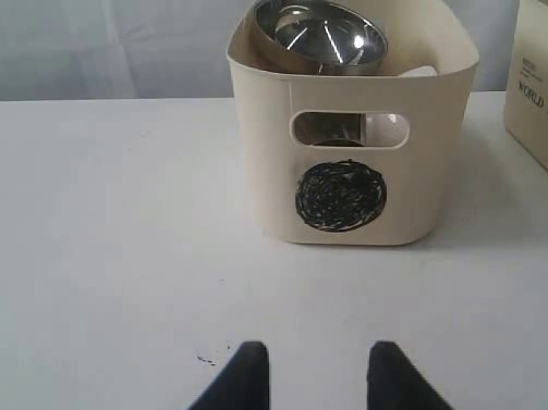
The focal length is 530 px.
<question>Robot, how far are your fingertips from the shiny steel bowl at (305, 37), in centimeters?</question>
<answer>42.0cm in a straight line.</answer>
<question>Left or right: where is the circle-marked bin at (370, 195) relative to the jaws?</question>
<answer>Right, I think.</answer>
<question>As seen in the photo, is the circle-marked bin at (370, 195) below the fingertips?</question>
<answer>No.</answer>
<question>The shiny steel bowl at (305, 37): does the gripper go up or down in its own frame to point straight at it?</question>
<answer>Move up.</answer>
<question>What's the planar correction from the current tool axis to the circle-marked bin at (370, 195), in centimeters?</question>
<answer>It's 4.1cm right and 3.7cm down.</answer>
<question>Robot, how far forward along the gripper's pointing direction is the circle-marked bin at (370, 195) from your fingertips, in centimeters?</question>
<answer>27.5cm forward.</answer>
